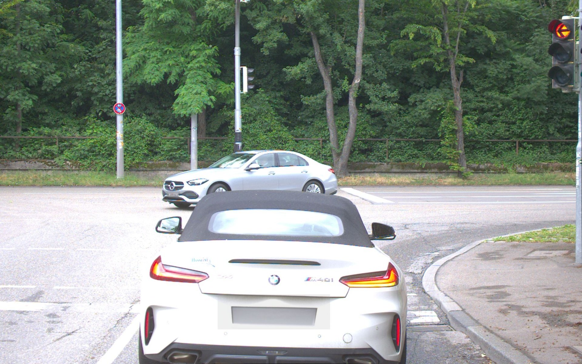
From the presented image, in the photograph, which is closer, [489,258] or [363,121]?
[489,258]

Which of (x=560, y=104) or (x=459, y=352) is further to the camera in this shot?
(x=560, y=104)

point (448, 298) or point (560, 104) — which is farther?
point (560, 104)

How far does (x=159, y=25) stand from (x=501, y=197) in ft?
50.3

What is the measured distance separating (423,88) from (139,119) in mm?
11188

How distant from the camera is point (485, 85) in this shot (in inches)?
1576

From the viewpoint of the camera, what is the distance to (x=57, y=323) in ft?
31.4

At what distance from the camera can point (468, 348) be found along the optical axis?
9082mm

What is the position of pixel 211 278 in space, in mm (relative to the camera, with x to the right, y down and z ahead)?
(-489, 625, 6522)

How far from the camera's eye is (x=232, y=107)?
39.6m

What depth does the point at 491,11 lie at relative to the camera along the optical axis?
4006 centimetres

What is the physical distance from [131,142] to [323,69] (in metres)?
7.72

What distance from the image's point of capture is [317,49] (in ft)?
131

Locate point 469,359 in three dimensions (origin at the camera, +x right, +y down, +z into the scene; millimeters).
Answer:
(1446, 1450, 8348)

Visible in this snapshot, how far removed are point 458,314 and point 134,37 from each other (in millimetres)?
33427

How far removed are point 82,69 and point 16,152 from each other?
253 inches

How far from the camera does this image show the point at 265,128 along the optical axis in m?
39.5

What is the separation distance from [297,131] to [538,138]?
30.2 ft

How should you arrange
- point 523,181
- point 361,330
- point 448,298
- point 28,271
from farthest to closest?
point 523,181
point 28,271
point 448,298
point 361,330

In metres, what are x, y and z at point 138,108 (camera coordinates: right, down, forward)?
(-5.87, -2.69, 40.55)

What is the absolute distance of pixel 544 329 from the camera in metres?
9.20

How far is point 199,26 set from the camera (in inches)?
1563

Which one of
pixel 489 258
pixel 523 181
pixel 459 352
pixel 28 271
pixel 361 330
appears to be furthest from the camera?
pixel 523 181
